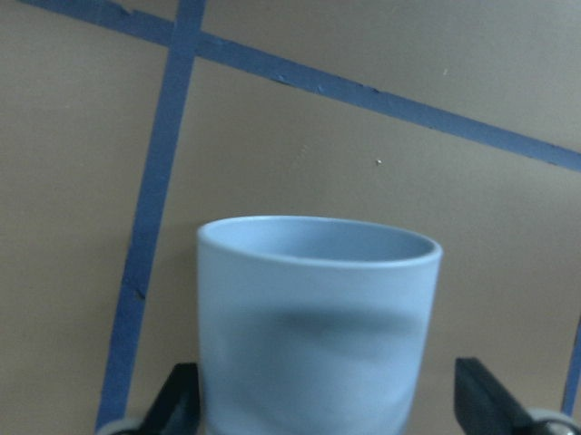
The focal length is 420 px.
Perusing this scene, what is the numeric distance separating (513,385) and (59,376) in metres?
0.217

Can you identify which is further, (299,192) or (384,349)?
(299,192)

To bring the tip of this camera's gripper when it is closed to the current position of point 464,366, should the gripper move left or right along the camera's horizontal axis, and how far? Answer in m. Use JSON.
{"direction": "right", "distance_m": 0.045}

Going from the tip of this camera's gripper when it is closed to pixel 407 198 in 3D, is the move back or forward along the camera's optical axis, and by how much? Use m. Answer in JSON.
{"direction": "forward", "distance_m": 0.035}

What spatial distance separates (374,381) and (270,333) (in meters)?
0.046

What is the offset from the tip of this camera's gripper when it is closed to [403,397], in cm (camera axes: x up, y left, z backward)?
(-1.7, -3.5, -1.7)

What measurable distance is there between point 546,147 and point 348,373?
0.162m

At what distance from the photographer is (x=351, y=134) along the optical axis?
18.5cm

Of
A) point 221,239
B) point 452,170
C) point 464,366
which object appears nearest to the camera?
point 464,366

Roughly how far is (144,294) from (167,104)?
7.4 centimetres

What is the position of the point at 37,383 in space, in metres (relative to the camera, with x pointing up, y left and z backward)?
(-0.061, 0.093, -0.154)

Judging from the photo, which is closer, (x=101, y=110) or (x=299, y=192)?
(x=101, y=110)

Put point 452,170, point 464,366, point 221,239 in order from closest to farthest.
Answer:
point 464,366
point 221,239
point 452,170

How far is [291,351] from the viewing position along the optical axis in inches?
5.45

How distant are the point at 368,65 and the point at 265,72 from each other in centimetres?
4.7

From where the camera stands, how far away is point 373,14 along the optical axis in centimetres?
18.4

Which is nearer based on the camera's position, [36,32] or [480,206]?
[36,32]

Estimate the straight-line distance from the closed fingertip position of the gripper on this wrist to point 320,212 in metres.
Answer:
0.065

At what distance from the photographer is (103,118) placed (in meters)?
0.154

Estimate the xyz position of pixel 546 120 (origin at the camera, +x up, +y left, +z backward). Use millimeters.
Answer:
(51, -132, -217)

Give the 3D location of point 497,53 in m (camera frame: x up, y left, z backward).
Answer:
(0.081, -0.101, -0.205)

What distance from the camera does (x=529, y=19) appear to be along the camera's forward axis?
20.9cm

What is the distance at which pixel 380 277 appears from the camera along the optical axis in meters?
0.151

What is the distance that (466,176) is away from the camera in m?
0.205

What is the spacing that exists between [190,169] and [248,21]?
64mm

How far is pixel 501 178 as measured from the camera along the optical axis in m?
0.211

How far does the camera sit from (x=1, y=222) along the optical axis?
147 millimetres
